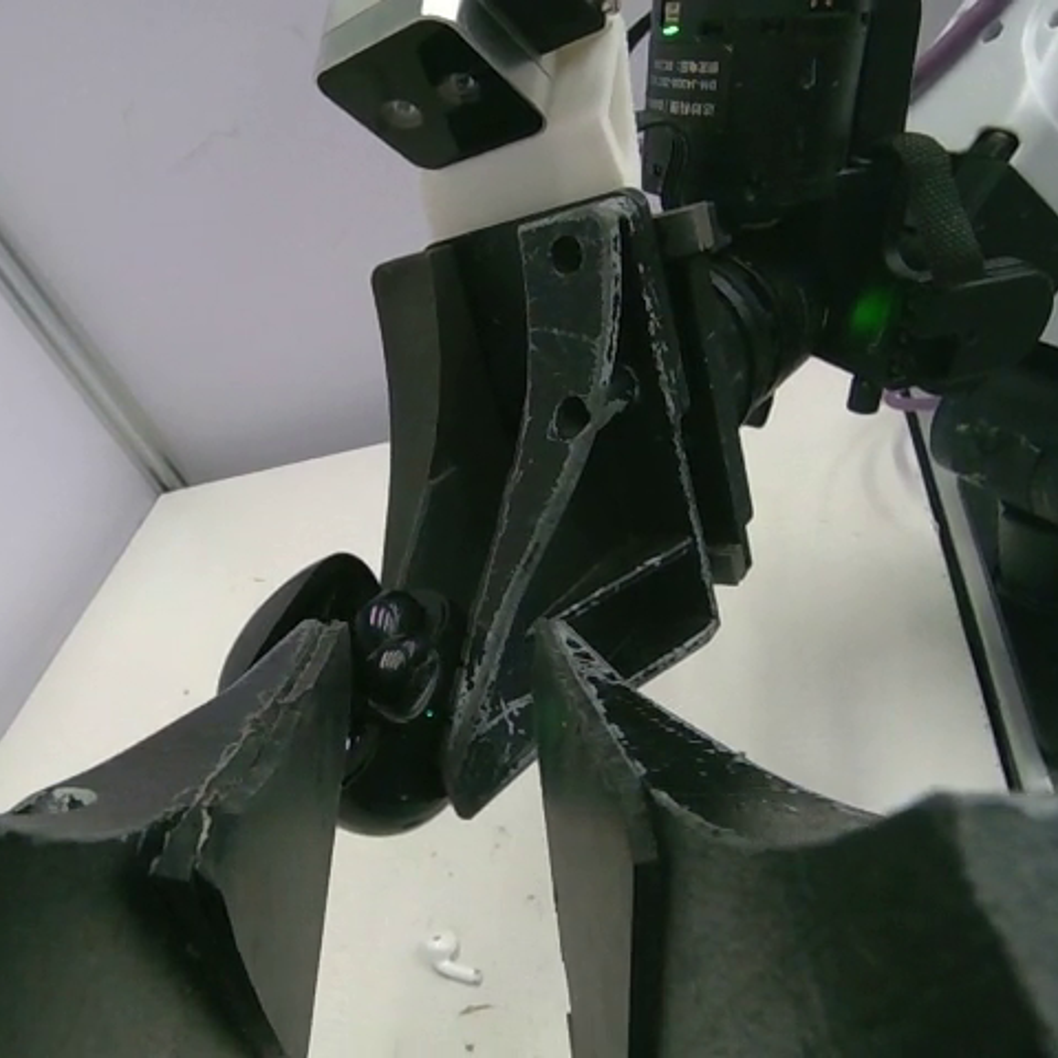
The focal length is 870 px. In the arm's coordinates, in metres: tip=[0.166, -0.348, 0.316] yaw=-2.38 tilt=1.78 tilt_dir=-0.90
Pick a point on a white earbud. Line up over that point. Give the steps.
White earbud: pixel (444, 946)
Spot straight below the gripper: (499, 742)
Offset right in the picture ~ -0.126 m
Offset up in the picture ~ 0.107 m (measured parallel to the ground, though from here the point appears below the landing spot)
Picture right, in the arm's axes = (cos(yaw), sin(yaw)) = (cos(-2.38), sin(-2.38)) = (-0.724, -0.690)
Picture up, in the arm's axes = (-sin(yaw), cos(yaw)) = (0.690, -0.724)
Move = offset right * picture right + offset up * picture up = -0.126 * (-0.724, -0.690) + 0.107 * (0.690, -0.724) = (0.165, 0.009) m
New position = tip + move = (0.166, -0.348) + (0.165, 0.009) = (0.331, -0.339) m
Distance to move = sqrt(0.165**2 + 0.009**2) = 0.165 m
Already lined up (within 0.02 m)? 0.165 >= 0.02, so no
